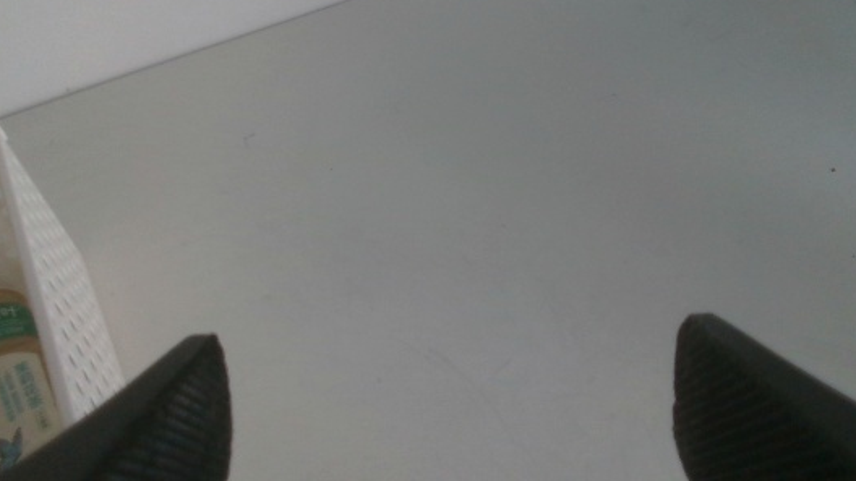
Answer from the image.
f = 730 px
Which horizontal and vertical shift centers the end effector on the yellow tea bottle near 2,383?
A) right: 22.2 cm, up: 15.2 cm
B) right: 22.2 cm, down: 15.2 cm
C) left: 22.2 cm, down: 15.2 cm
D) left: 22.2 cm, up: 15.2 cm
C
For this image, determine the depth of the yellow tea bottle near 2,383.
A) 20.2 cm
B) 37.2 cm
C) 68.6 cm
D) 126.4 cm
B
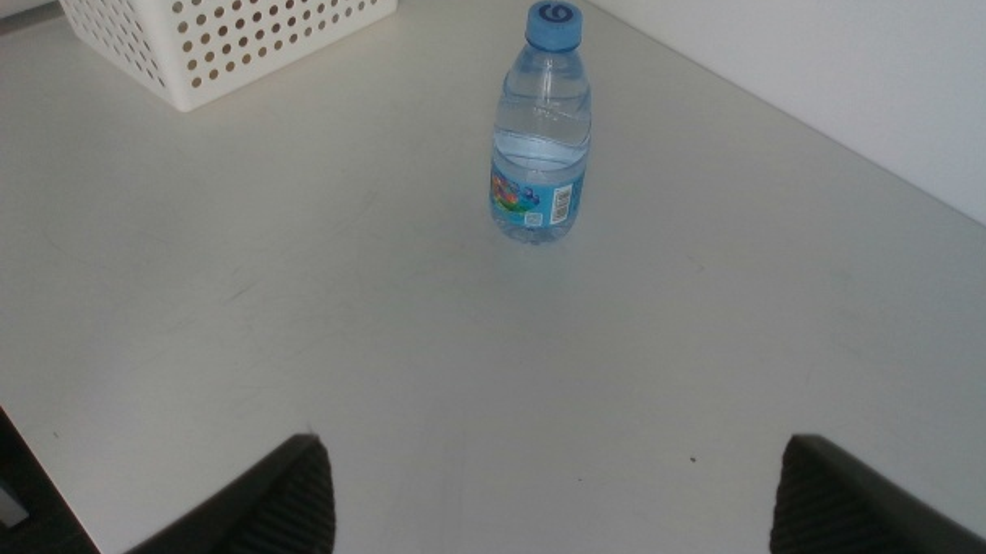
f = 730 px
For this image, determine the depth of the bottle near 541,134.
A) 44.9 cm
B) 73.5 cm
A
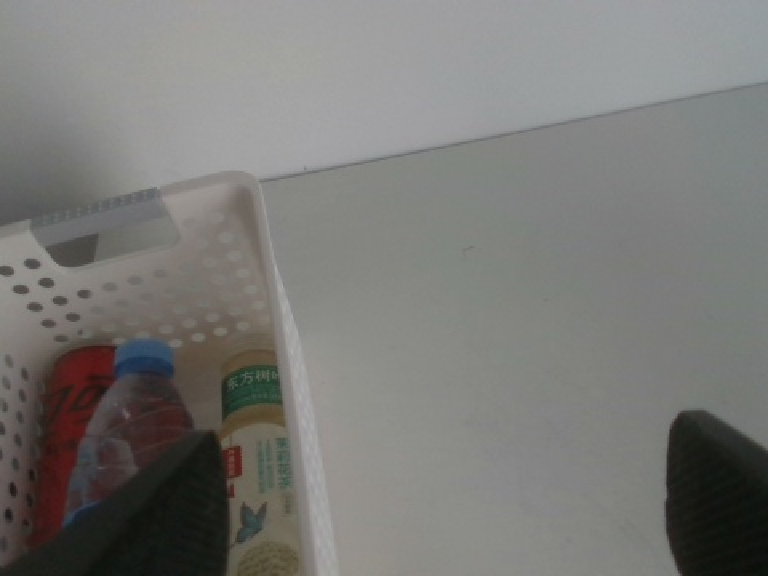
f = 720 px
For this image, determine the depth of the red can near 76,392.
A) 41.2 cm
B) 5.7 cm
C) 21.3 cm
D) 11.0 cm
A
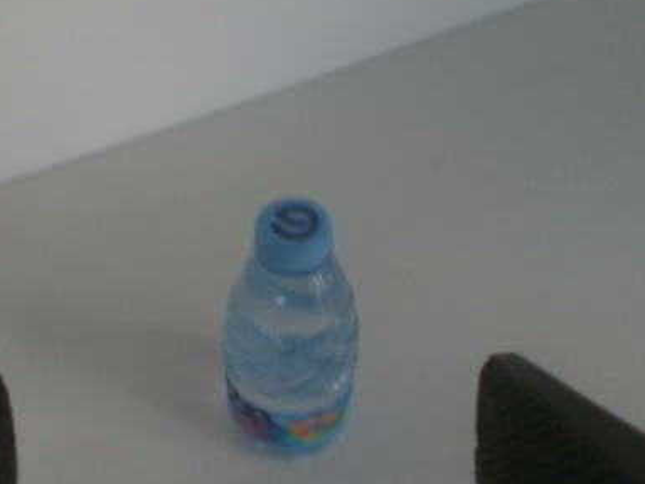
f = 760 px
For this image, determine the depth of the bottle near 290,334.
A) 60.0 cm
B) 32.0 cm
B
